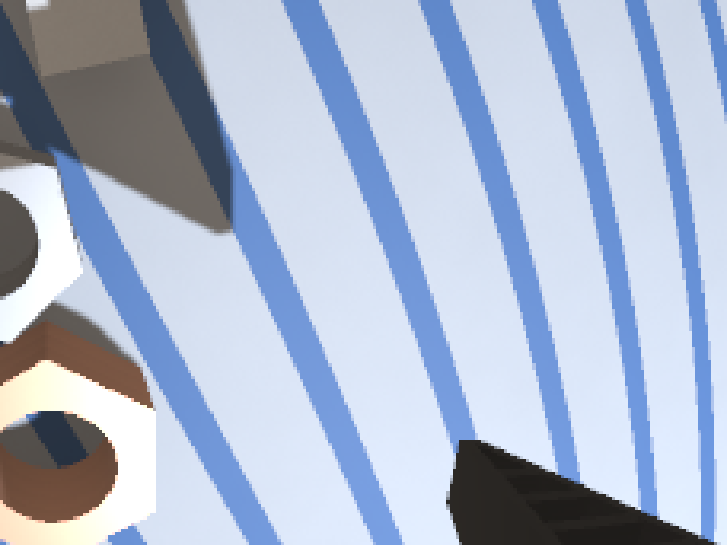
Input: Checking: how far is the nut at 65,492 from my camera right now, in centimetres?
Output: 14 cm
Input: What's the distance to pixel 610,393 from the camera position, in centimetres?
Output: 20 cm
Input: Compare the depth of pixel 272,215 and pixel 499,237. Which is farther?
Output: Pixel 499,237
